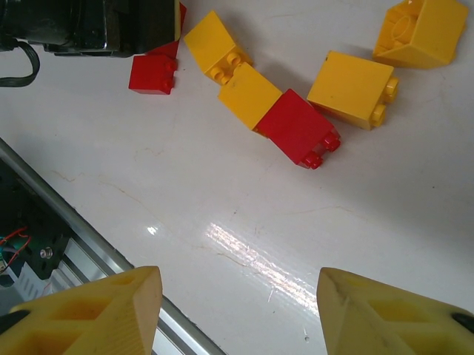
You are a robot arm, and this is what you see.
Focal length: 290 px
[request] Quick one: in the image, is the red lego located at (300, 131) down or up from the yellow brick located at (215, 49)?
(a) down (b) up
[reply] a
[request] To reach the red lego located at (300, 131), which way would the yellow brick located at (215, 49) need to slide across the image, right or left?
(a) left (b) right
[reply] b
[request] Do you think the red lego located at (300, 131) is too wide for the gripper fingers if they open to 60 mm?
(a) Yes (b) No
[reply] b
